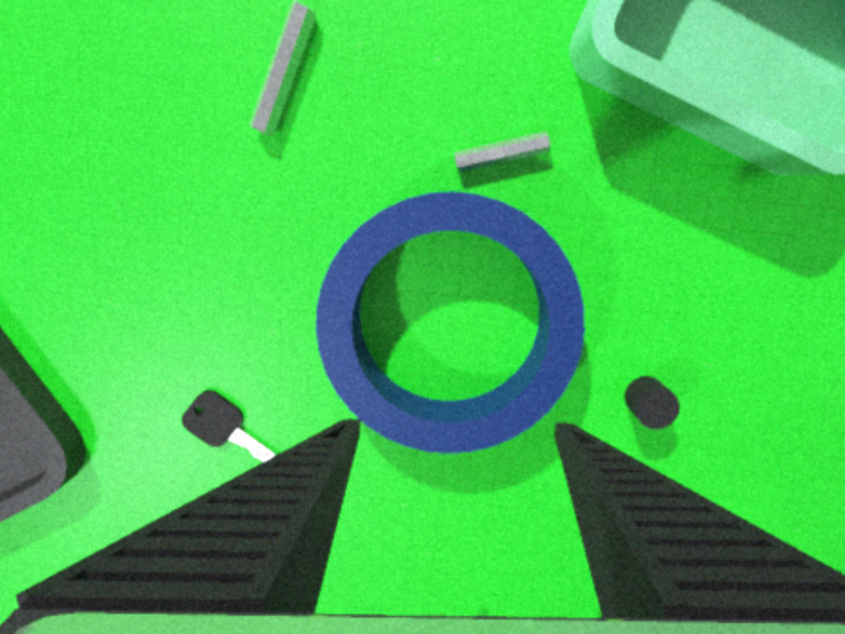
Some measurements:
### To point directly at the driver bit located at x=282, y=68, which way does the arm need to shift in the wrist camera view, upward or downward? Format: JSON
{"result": "up"}

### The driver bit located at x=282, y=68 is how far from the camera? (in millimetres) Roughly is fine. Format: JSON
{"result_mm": 203}

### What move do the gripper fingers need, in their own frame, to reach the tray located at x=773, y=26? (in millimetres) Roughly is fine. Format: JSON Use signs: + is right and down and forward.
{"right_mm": 118, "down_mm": -113, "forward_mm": 105}

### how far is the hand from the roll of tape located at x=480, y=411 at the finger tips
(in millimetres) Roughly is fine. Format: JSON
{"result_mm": 89}

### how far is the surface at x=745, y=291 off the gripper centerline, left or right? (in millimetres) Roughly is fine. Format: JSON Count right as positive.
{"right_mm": 124}

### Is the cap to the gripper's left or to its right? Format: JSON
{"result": "right"}

